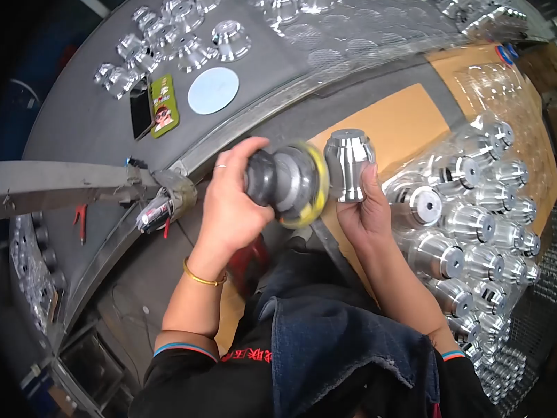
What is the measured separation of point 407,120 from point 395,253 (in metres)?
0.325

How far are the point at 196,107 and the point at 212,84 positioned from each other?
0.062 meters

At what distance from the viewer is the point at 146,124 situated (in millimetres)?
396

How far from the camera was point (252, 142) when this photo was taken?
214mm

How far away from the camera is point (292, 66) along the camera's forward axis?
1.274 ft

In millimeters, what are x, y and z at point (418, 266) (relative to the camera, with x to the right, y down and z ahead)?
(249, 101, 315)

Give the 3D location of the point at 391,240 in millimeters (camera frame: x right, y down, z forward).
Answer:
(146, 41, 251)

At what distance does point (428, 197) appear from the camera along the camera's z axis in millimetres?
252

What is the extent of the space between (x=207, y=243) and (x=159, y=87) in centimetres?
43.5

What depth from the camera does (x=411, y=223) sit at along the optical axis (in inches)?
10.76

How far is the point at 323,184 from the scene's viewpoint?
9.92 inches

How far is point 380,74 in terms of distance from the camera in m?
0.390

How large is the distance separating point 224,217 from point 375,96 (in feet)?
1.364

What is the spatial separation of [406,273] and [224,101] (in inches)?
17.80

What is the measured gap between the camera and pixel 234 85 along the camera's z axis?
396 mm

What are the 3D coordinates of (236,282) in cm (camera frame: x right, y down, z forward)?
(-14.2, 23.8, 67.6)

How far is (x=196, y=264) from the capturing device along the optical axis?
229 mm
